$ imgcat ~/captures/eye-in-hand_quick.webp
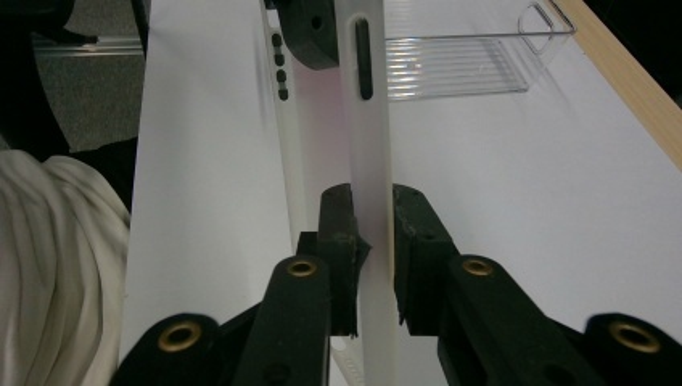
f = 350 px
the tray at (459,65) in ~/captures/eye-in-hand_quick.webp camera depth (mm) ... 385
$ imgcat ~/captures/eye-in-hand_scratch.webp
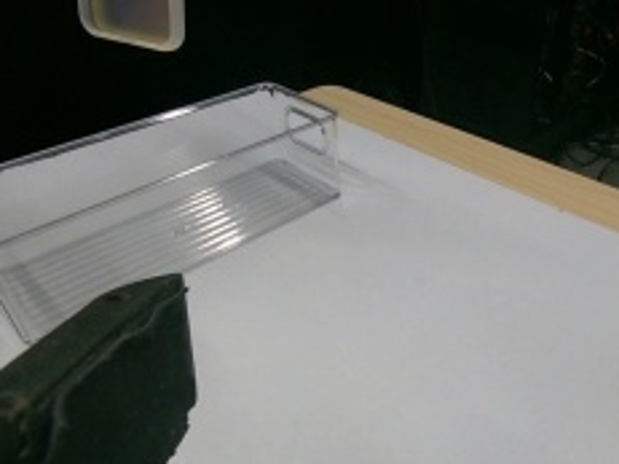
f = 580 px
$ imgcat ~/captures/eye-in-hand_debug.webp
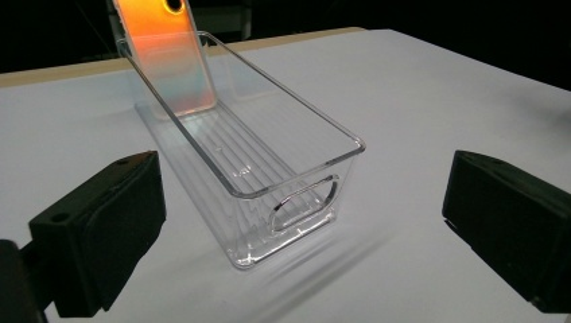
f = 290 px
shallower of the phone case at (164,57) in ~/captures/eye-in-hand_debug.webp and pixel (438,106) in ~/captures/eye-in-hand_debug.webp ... phone case at (164,57) in ~/captures/eye-in-hand_debug.webp
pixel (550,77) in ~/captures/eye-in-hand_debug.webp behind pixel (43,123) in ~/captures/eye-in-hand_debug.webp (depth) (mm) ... 323
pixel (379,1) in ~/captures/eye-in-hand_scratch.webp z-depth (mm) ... 1509
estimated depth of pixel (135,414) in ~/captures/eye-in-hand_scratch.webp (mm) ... 75
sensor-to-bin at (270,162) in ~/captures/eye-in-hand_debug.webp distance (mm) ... 285
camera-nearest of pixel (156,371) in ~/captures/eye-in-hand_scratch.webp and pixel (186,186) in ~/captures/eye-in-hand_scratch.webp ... pixel (156,371) in ~/captures/eye-in-hand_scratch.webp
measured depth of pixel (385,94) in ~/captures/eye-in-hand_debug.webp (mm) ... 432
